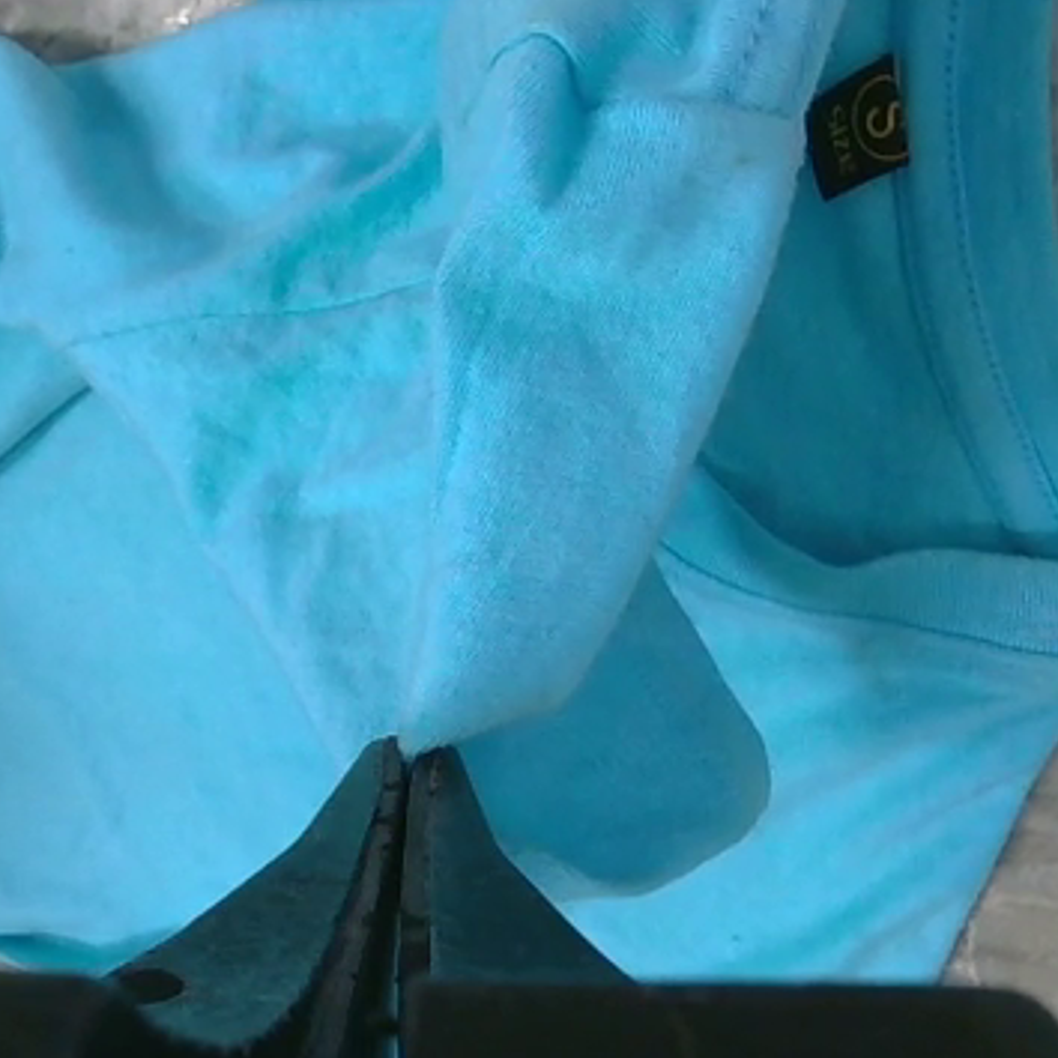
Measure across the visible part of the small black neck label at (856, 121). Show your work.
Actual size ≈ 1.6 cm
Opposite edges: (840, 85), (880, 175)
Size in the image = sqrt((880 - 840)^2 + (175 - 85)^2) = 98 px
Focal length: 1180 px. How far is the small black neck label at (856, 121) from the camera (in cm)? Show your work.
Depth = focal length * actual size / size in the image = 1180 * 1.6 / 98 = 19.3 cm
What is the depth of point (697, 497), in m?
0.220
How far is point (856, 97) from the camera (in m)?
0.187
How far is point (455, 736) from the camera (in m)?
0.139
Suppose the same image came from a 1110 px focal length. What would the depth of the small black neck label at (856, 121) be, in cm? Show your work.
Depth = focal length * actual size / size in the image = 1110 * 1.6 / 98 = 18.1 cm
